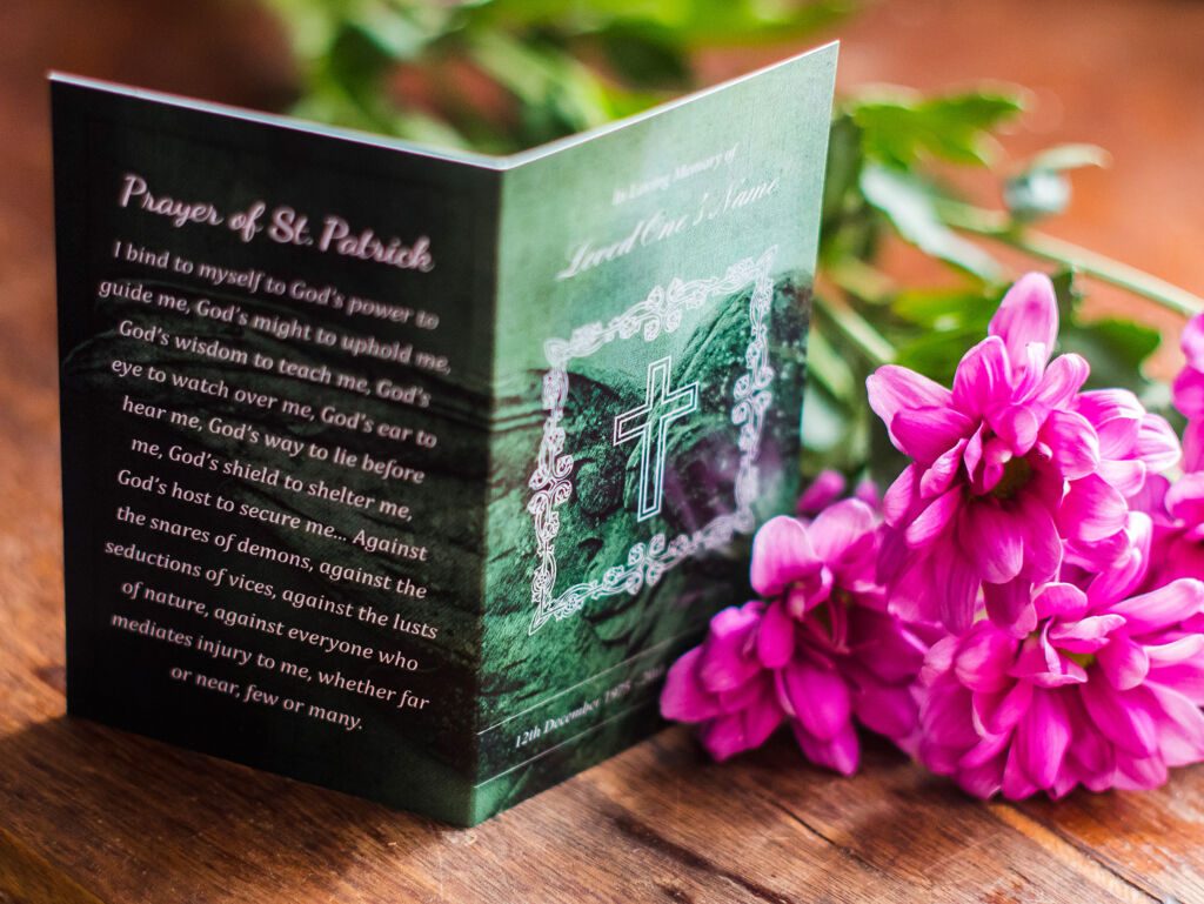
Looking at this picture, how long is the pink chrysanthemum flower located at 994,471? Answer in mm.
51 mm.
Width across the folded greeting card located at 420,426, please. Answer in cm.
11.1 cm.
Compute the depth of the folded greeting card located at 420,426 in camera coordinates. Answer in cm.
28.4 cm.
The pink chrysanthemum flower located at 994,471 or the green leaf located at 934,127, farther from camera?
The green leaf.
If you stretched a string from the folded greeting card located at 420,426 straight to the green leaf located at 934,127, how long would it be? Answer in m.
0.164 m.
